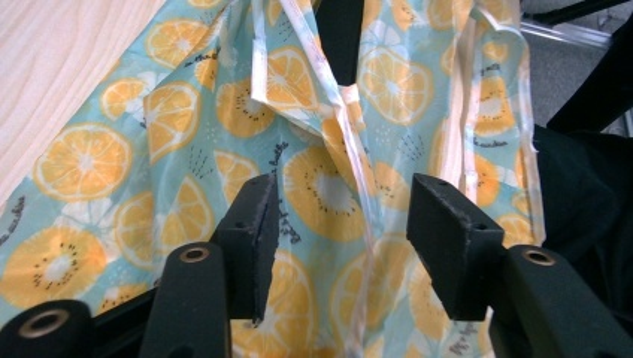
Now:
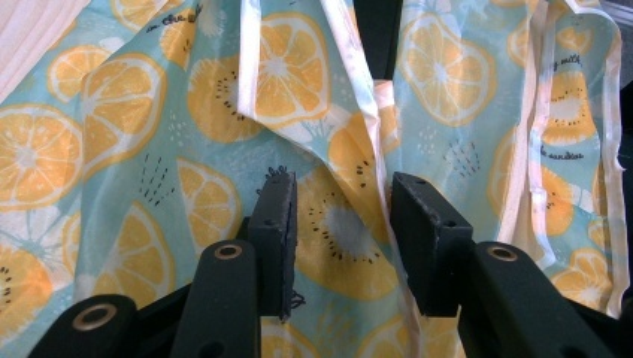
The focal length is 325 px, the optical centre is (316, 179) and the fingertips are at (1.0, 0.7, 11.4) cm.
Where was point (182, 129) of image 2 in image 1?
[215, 131]
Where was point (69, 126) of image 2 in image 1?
[116, 138]
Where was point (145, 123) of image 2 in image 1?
[189, 125]
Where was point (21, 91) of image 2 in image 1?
[81, 113]
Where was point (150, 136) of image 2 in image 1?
[193, 134]
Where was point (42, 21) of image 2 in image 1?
[90, 62]
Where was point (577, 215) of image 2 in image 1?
[502, 189]
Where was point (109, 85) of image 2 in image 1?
[164, 103]
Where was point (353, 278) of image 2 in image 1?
[334, 226]
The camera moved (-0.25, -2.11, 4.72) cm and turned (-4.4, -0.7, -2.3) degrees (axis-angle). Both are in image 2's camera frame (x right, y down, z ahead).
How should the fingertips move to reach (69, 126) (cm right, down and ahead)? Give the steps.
Same point in image 1: (116, 138)
Lens distortion: small
With the camera's turn undone = (116, 138) rotated by (4.4, 0.7, 2.3) degrees = (121, 105)
Parallax in x = 121 − 69 = 52 px
Pixels from centre = 121 − 316 = -195 px
Depth = (focal length × move right − pixels from centre × move ahead) / parallax = (325 × (-0.25) − (-195) × 4.72) / 52 = (-81.25 − (-920.4)) / 52 = 839.15 / 52 = 16.1 cm
Right of the camera ≈ -12.4 cm
Down from the camera ≈ -2.7 cm
Offset = (right, down, depth) − fingertips = (-12.4, -2.7, 16.1) − (1.0, 0.7, 11.4) = (-13.4, -3.4, 4.7) cm
Is that point where the fingertips would close? no
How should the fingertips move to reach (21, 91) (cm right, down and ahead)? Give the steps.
Same point in image 1: (81, 113)
Lens distortion: small
With the camera's turn undone = (81, 113) rotated by (4.4, 0.7, 2.3) degrees = (86, 78)
Parallax in x = 86 − 21 = 65 px
Pixels from centre = 86 − 316 = -230 px
Depth = (focal length × move right − pixels from centre × move ahead) / parallax = (325 × (-0.25) − (-230) × 4.72) / 65 = (-81.25 − (-1085.6)) / 65 = 1004.35 / 65 = 15.5 cm
Right of the camera = (x − centre x) × depth / focal length = (21 − 316) × 15.5 / 325 = -14.1 cm
Down from the camera = (y − centre y) × depth / focal length = (91 − 179) × 15.5 / 325 = -4.2 cm
Offset = (right, down, depth) − fingertips = (-14.1, -4.2, 15.5) − (1.0, 0.7, 11.4) = (-15.1, -4.9, 4.1) cm
Is that point where the fingertips would close? no
